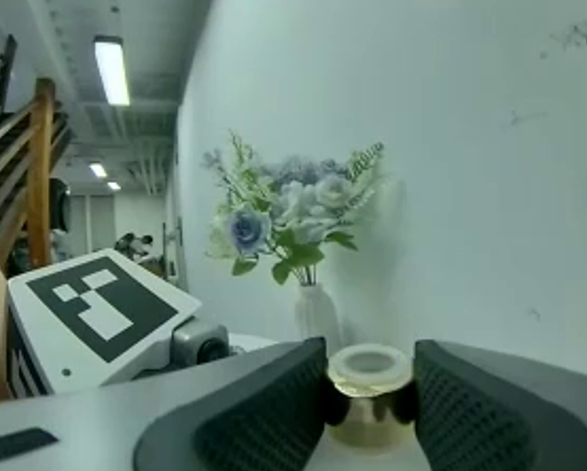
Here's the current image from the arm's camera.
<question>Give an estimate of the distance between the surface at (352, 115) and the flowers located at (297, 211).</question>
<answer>152 millimetres</answer>
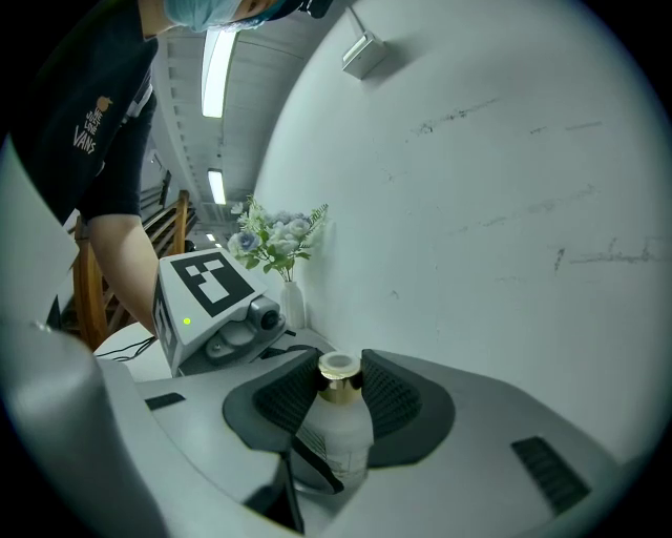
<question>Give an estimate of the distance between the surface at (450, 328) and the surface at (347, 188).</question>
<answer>263 millimetres</answer>
